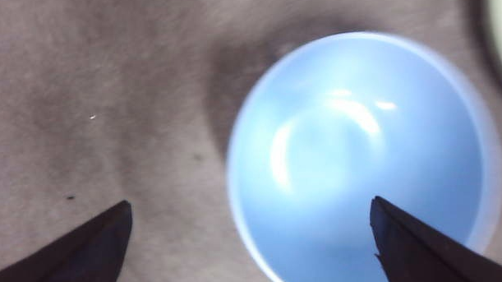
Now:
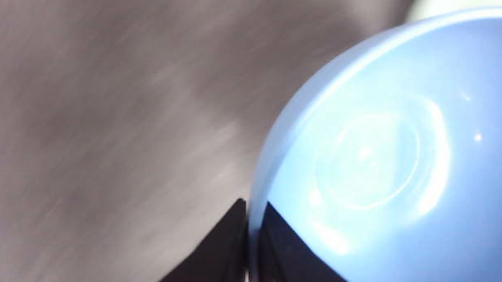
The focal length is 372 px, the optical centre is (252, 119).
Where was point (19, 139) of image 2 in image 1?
[62, 34]
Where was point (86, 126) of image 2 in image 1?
[138, 26]
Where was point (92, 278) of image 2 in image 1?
[139, 198]
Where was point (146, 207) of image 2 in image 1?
[201, 125]
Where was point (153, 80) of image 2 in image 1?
out of view
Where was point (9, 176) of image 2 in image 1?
[50, 75]
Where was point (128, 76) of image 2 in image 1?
out of view
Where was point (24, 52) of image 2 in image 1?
out of view
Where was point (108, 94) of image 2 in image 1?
out of view
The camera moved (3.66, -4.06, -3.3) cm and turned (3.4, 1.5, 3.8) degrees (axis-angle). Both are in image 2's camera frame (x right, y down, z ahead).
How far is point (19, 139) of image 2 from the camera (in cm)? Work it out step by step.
Match in image 1: (62, 34)
Lens distortion: small
Without the rotation = (62, 34) rotated by (-3.4, -1.5, -3.8) degrees = (47, 69)
Disparity in y = 69 − 139 = -70 px
Pixels from centre = 69 − 119 = -50 px
Depth = (focal length × move down − pixels from centre × move ahead) / disparity = (372 × (-4.06) − (-50) × (-3.3)) / (-70) = (-1510.32 − 165) / (-70) = -1675.32 / (-70) = 23.9 cm
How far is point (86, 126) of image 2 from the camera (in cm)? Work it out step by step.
Match in image 1: (138, 26)
Lens distortion: small
Without the rotation = (138, 26) rotated by (-3.4, -1.5, -3.8) degrees = (124, 56)
Disparity in y = 56 − 126 = -70 px
Pixels from centre = 56 − 119 = -63 px
Depth = (focal length × move down − pixels from centre × move ahead) / disparity = (372 × (-4.06) − (-63) × (-3.3)) / (-70) = (-1510.32 − 207.9) / (-70) = -1718.22 / (-70) = 24.5 cm
